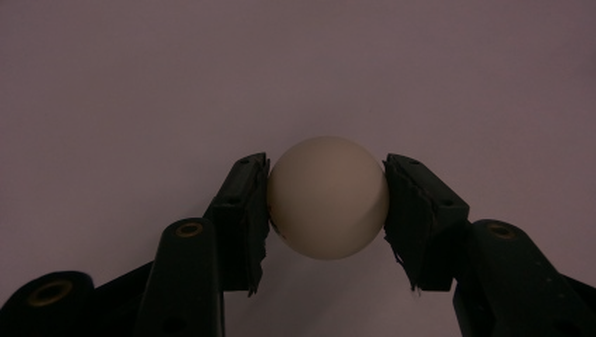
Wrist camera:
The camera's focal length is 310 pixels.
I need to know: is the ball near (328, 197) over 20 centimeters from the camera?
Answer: No
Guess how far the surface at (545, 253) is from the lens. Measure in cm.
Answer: 16.1
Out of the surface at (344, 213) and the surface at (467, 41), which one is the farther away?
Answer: surface at (467, 41)
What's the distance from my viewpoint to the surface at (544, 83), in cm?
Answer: 21.2
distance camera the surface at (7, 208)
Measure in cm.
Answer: 15.6
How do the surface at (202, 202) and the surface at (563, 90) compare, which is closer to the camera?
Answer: surface at (202, 202)
